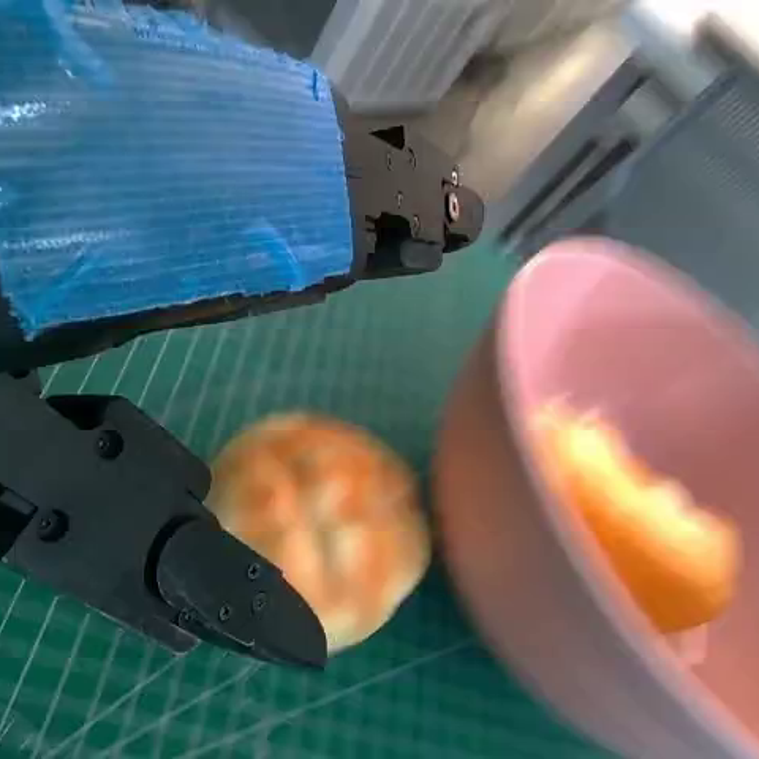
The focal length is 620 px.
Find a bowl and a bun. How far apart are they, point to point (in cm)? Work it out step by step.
Bowl: pixel (554, 633), depth ~ 15.9 cm
Bun: pixel (321, 522), depth ~ 17.0 cm
Offset across the image ~ 6.6 cm
Depth offset = 17.0 - 15.9 = 1.1 cm
Total distance = sqrt(offset across the image**2 + depth offset**2) = sqrt(6.6**2 + 1.1**2) = 6.7 cm
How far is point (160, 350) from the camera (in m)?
0.228
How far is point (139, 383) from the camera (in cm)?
21.6
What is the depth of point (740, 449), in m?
0.284
